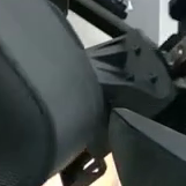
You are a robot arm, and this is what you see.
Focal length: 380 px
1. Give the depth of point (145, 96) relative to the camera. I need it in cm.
24.2 centimetres
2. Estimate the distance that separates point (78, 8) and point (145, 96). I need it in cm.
68.4 centimetres
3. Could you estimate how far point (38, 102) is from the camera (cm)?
15.0 centimetres
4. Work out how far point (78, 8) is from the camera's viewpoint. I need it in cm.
89.3 centimetres
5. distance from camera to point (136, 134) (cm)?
9.7 centimetres
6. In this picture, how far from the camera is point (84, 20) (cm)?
92.0 centimetres
